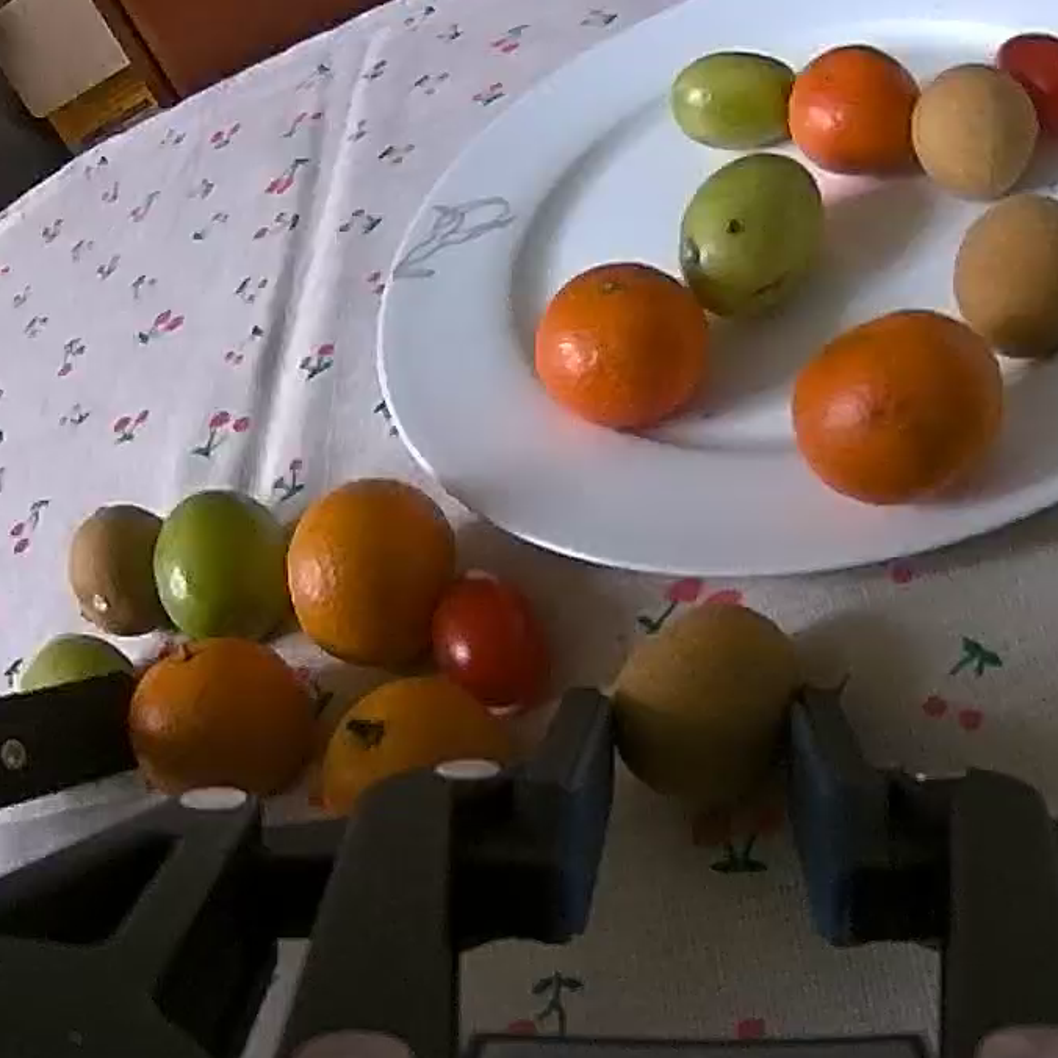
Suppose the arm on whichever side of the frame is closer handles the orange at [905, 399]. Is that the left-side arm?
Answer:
no
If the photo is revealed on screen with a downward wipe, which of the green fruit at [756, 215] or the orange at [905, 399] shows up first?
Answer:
the green fruit
